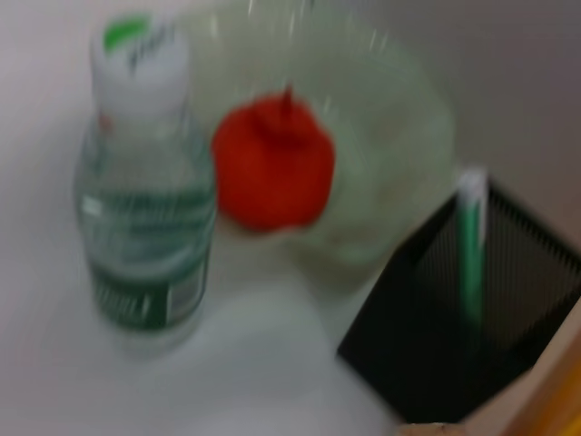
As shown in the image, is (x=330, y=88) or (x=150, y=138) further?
(x=330, y=88)

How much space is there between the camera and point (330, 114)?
432 mm

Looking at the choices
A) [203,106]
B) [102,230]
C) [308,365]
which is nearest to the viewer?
[102,230]

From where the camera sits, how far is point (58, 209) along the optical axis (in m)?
0.35

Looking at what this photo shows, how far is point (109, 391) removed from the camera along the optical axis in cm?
29.3

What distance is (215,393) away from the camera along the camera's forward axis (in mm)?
302

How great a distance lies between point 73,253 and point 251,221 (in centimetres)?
10.9

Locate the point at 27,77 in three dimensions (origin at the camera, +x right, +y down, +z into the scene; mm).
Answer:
(-195, -103, 403)

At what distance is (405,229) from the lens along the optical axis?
0.36 meters

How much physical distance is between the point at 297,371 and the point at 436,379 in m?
0.09

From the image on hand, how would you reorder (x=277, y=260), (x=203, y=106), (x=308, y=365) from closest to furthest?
(x=308, y=365)
(x=277, y=260)
(x=203, y=106)

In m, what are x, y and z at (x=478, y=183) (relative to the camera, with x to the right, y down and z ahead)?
(0.088, -0.018, 0.268)

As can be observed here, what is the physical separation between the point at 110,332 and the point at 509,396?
0.778ft

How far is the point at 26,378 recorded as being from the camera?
28.8cm

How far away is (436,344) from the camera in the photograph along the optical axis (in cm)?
25.3

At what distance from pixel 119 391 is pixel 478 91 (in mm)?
304

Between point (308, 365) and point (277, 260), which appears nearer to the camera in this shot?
point (308, 365)

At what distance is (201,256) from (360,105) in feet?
0.71

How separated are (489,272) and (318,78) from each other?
21.1 cm

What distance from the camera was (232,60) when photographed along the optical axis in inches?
16.09

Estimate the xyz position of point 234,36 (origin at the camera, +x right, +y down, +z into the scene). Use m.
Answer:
(-0.045, -0.134, 0.405)

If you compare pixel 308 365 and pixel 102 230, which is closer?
pixel 102 230

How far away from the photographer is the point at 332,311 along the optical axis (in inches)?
13.56
